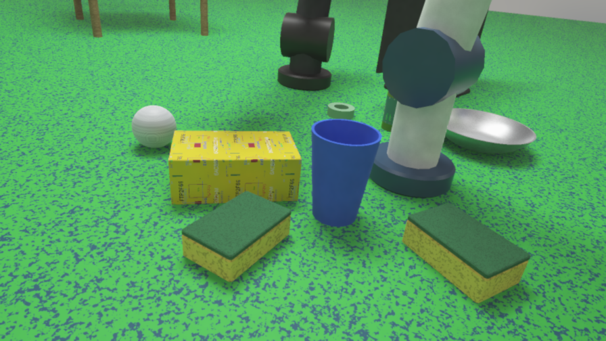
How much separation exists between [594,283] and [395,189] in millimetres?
249

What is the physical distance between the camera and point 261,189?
1.693 feet

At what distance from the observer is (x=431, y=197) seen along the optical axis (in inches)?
22.57

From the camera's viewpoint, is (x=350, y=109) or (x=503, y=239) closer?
(x=503, y=239)

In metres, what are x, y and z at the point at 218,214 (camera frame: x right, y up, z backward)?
(-0.092, -0.047, -0.433)

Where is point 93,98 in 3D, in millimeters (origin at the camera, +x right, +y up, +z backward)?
(-429, 148, -818)

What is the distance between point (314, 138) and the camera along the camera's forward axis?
0.451m

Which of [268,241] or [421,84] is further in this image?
[421,84]

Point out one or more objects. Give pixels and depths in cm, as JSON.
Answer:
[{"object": "cup", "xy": [341, 168], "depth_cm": 44.5}, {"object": "bowl", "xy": [487, 131], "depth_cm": 82.3}, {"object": "ball", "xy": [153, 126], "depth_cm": 60.0}, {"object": "box", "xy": [232, 166], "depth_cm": 49.3}]

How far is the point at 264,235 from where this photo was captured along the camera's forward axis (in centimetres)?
41.9

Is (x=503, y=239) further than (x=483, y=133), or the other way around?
(x=483, y=133)

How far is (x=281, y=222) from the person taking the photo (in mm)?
442

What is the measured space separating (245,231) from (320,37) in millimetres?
671

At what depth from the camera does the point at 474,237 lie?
0.430 m

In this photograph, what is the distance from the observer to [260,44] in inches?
58.98

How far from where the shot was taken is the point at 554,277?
44.2 cm

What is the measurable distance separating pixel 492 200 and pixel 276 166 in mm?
324

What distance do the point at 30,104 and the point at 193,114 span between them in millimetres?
304
